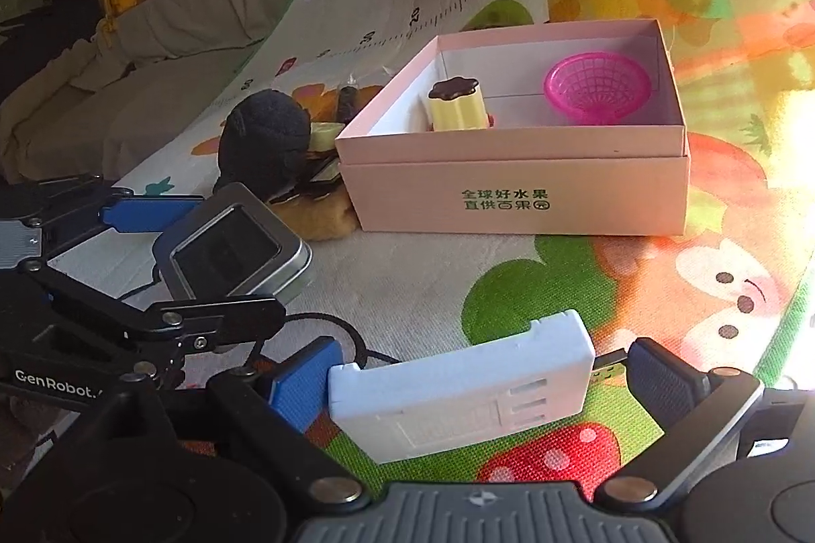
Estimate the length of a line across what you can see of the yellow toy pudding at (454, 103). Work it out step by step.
Real size ≈ 4.3 cm
Edge pixels: (428, 106), (483, 101)
Apparent size = sqrt((483 - 428)^2 + (106 - 101)^2) = 55 px
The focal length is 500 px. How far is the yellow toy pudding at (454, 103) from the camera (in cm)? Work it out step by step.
Depth = focal length * real size / apparent size = 500 * 4.3 / 55 = 39.1 cm
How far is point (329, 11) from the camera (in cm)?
86.2
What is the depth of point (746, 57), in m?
0.375
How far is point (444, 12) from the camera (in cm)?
65.1
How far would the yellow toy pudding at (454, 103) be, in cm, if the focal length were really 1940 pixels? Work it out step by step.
Depth = focal length * real size / apparent size = 1940 * 4.3 / 55 = 151.7 cm
